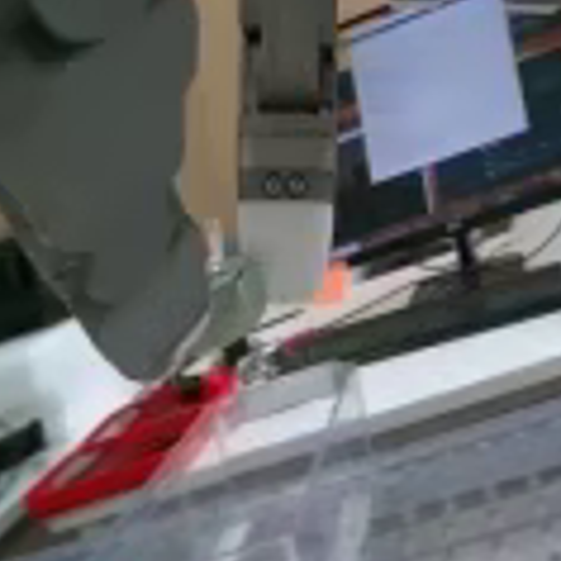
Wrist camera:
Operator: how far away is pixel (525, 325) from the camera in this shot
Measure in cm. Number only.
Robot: 81.4
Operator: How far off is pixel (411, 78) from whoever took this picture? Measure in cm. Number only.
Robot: 107.8
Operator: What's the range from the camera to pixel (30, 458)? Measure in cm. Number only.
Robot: 108.3
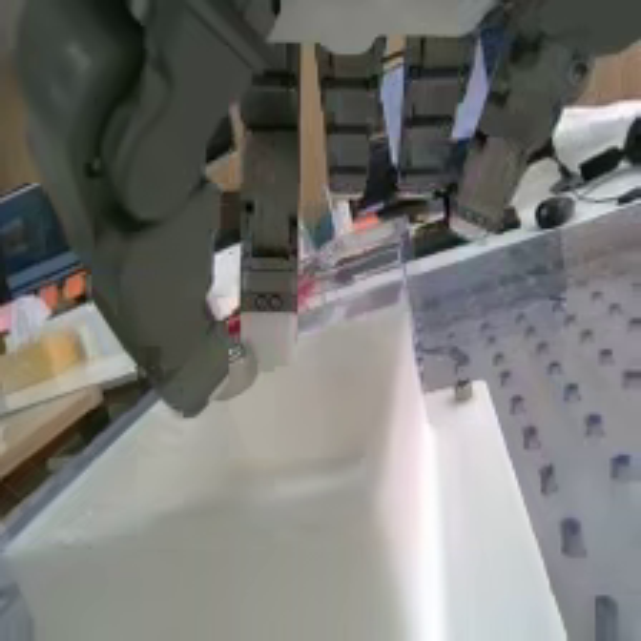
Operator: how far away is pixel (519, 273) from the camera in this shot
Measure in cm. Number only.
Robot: 37.1
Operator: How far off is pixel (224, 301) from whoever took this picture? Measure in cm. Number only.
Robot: 117.3
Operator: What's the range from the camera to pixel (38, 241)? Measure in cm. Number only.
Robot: 192.0
